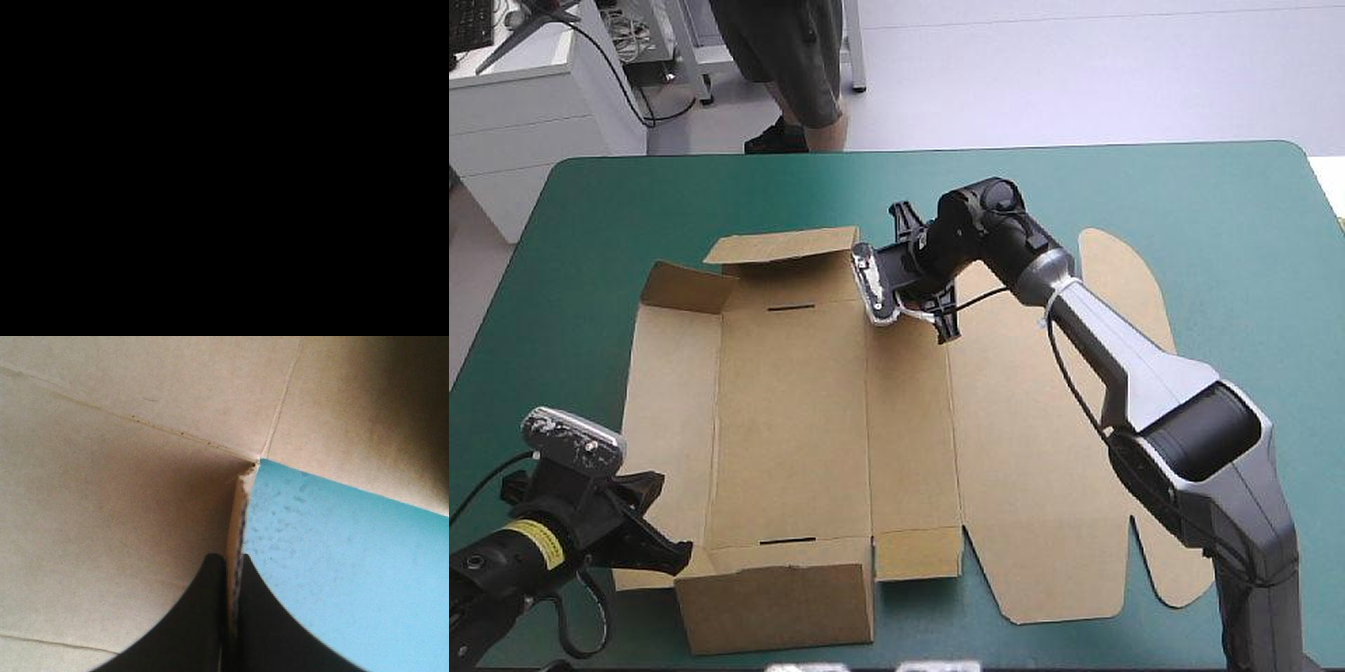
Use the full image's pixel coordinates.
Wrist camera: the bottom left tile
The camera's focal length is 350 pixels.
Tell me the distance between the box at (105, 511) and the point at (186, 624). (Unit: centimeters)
12.7 centimeters
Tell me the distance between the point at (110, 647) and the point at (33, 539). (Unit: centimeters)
7.8 centimeters
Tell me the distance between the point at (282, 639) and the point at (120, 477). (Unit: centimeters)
13.8 centimeters
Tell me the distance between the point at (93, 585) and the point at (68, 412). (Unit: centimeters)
9.4 centimeters
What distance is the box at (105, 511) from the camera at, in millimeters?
189 millimeters
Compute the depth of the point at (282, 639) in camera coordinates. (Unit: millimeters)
71 millimeters
